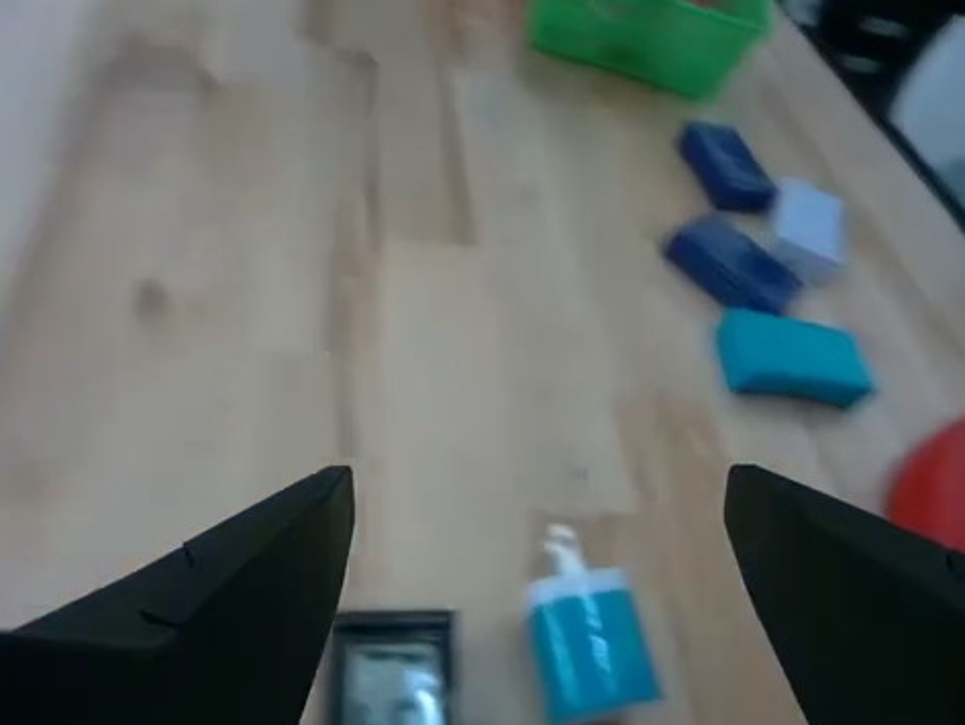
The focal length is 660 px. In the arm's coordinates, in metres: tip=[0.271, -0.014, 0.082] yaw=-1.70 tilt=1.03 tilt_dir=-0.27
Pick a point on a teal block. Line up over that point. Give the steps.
Teal block: at (790, 358)
Where the gripper would land: (453, 637)
Error right in the picture ~ 0.133 m
Error up in the picture ~ 0.113 m
Picture right, in the arm's axes = (cos(yaw), sin(yaw)) = (cos(-1.70), sin(-1.70)) = (-0.129, -0.992)
Picture up, in the arm's axes = (-sin(yaw), cos(yaw)) = (0.992, -0.129)
Move = error right * picture right + error up * picture up = 0.133 * (-0.129, -0.992) + 0.113 * (0.992, -0.129) = (0.095, -0.147) m
New position = tip + move = (0.271, -0.014) + (0.095, -0.147) = (0.366, -0.161) m
Length of the move = sqrt(0.095**2 + (-0.147)**2) = 0.175 m
Lined up before the move (within 0.02 m)? 0.175 >= 0.02, so no
